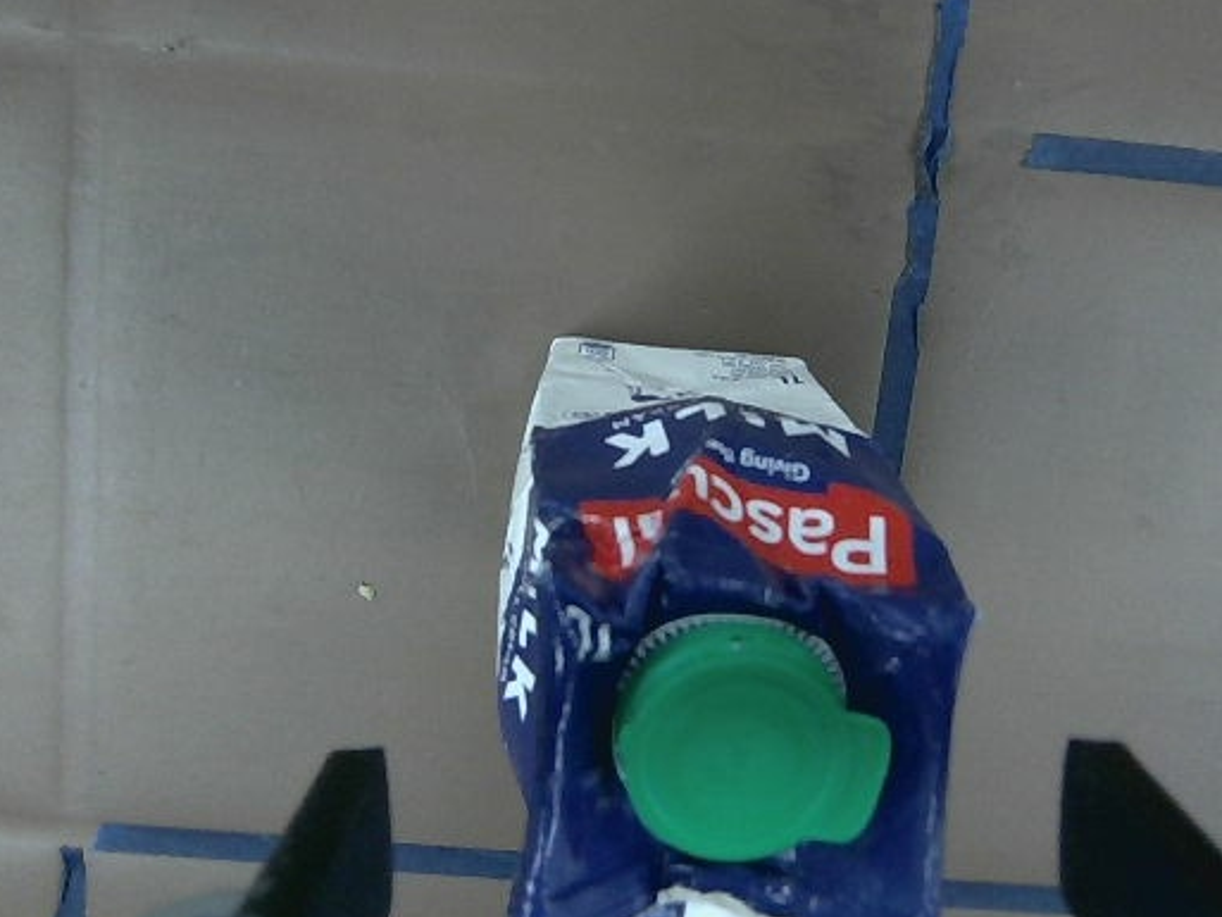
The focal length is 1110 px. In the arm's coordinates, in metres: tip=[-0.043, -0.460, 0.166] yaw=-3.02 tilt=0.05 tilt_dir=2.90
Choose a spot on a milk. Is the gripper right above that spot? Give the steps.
Milk: pixel (715, 658)
Where the gripper would land: (718, 773)
Error right in the picture ≈ -0.001 m
Error up in the picture ≈ 0.023 m
Picture right, in the arm's axes = (cos(yaw), sin(yaw)) = (cos(-3.02), sin(-3.02)) = (-0.993, -0.121)
Picture up, in the arm's axes = (-sin(yaw), cos(yaw)) = (0.121, -0.993)
Move = error right × picture right + error up × picture up = -0.001 × (-0.993, -0.121) + 0.023 × (0.121, -0.993) = (0.004, -0.023) m
New position = tip + move = (-0.043, -0.460) + (0.004, -0.023) = (-0.039, -0.483) m
Distance to move = √(0.004² + (-0.023)²) = 0.023 m
Lined up (within 0.02 m)? 0.023 ≥ 0.02, so no
